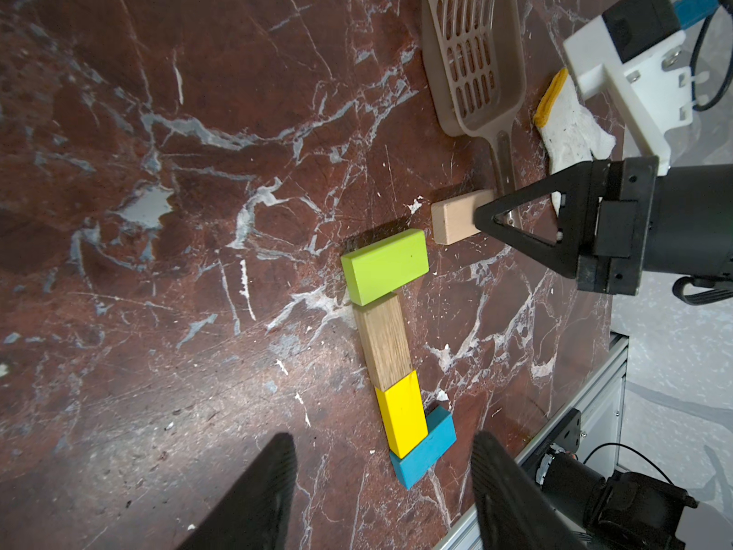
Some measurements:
Compute the depth difference, pixel (151, 418) minus pixel (509, 475). (in centimeters)
8.2 cm.
What's the distance from my viewpoint to pixel (372, 390)? (in centimeters)
22.9 cm.
the camera and pixel (560, 404) more than 20 cm apart?
Yes.
In this picture, how far from the camera is pixel (84, 27)? (in centimeters)
12.3 cm.
How far back from the lens is pixel (338, 241)? (in centimeters)
19.5 cm.
How far away from the viewer does pixel (95, 247) sit? (in centimeters)
13.5 cm.
